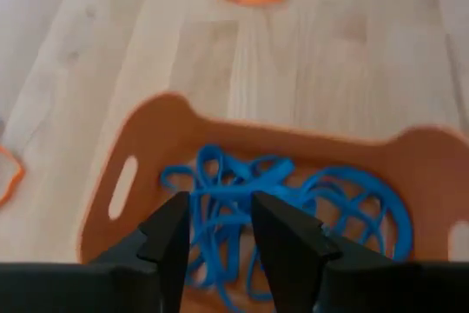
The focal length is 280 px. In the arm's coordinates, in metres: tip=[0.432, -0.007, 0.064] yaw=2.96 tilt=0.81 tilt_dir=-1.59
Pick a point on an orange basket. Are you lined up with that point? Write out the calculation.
Orange basket: at (419, 161)
Spot straight below the gripper: (228, 234)
Gap right in the picture ≈ 0.088 m
Gap up in the picture ≈ 0.021 m
Picture right, in the arm's axes = (cos(yaw), sin(yaw)) = (cos(2.96), sin(2.96)) = (-0.984, 0.181)
Picture up, in the arm's axes = (-sin(yaw), cos(yaw)) = (-0.181, -0.984)
Move = gap right × picture right + gap up × picture up = 0.088 × (-0.984, 0.181) + 0.021 × (-0.181, -0.984) = (-0.090, -0.005) m
Goal = tip + move = (0.432, -0.007) + (-0.090, -0.005) = (0.342, -0.012) m
Length of the move = √((-0.090)² + (-0.005)²) = 0.090 m
Lined up (within 0.02 m)? 0.090 ≥ 0.02, so no
